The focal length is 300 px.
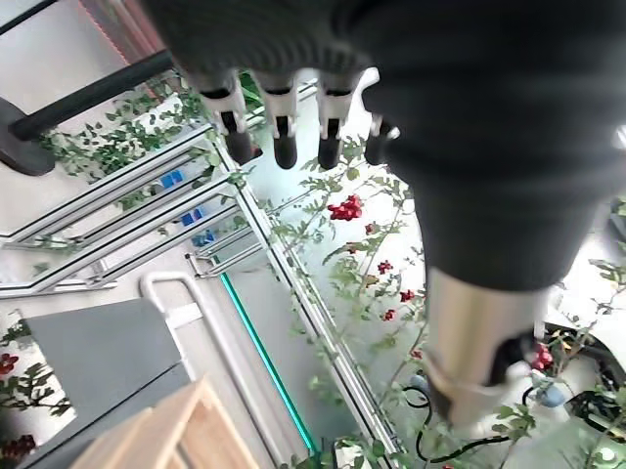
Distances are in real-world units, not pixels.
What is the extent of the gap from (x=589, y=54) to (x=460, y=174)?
24mm

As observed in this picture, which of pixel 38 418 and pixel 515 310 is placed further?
pixel 38 418

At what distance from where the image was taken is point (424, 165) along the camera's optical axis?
6.4 centimetres

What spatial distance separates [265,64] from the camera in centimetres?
7.8

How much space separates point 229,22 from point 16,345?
386mm

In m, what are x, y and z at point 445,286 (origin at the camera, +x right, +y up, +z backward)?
(0.032, -0.009, -0.078)

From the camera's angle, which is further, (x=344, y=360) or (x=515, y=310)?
(x=344, y=360)

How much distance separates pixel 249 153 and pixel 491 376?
0.151 m

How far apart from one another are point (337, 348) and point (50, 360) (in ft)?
1.744

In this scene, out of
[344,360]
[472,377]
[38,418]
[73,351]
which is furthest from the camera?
[344,360]

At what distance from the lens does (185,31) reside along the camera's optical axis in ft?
0.238

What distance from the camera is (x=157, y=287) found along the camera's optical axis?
1284mm

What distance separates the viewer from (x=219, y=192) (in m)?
0.787

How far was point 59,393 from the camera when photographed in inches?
12.14

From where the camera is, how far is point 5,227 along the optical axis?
2.610 ft

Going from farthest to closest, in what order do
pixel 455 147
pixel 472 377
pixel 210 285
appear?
pixel 210 285, pixel 472 377, pixel 455 147

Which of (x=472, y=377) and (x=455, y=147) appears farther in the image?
(x=472, y=377)

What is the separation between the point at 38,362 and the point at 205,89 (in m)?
0.358

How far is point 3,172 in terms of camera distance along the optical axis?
891mm

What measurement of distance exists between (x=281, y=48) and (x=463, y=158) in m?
0.049

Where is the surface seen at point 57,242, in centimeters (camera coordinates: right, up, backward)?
(-75.8, 2.9, -88.4)

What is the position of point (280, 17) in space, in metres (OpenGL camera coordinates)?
(-0.008, 0.051, -0.066)

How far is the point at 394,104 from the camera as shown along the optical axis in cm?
6.3
